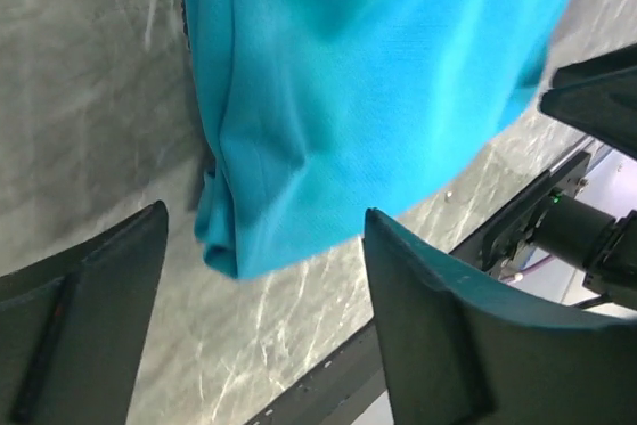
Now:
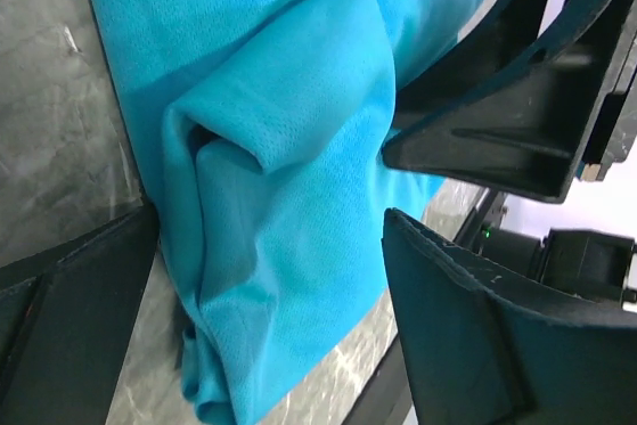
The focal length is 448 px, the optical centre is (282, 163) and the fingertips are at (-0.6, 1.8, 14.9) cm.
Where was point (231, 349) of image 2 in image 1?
[244, 186]
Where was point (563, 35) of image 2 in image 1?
out of view
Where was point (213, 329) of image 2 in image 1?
[229, 163]
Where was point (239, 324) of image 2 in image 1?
[257, 166]
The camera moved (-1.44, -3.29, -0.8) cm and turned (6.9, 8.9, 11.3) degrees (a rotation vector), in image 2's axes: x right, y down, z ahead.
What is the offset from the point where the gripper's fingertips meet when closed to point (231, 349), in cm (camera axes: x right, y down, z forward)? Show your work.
In image 1: (244, 186)
Lens distortion: small
Without the rotation = (244, 186) rotated by (-6.9, -8.9, -11.3) degrees = (183, 256)
Shift in y = 256 - 349 = -93 px
Pixels from centre = 256 - 163 = 93 px
Depth = (focal length * move down - pixels from centre * move ahead) / shift = (448 * (-3.29) - 93 * (-0.8)) / (-93) = (-1473.92 - (-74.4)) / (-93) = -1399.52 / (-93) = 15.0 cm
Right of the camera = (x - centre x) * depth / focal length = (231 - 282) * 15.0 / 448 = -1.7 cm
Down from the camera = (y - centre y) * depth / focal length = (349 - 163) * 15.0 / 448 = 6.2 cm
From the fingertips = (right, down, depth) - fingertips = (-1.7, 6.2, 15.0) - (-0.6, 1.8, 14.9) = (-1.1, 4.4, 0.1) cm
Would closing now pinch that exact spot? no
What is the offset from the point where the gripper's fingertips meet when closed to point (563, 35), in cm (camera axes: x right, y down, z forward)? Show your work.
In image 1: out of view, so can't triangulate
Depth by eye: about 16.7 cm
Right of the camera = (x - centre x) * depth / focal length = (563 - 282) * 16.7 / 448 = 10.5 cm
Down from the camera = (y - centre y) * depth / focal length = (35 - 163) * 16.7 / 448 = -4.8 cm
From the fingertips = (right, down, depth) - fingertips = (10.5, -4.8, 16.7) - (-0.6, 1.8, 14.9) = (11.1, -6.6, 1.8) cm
Would closing now pinch that exact spot? no
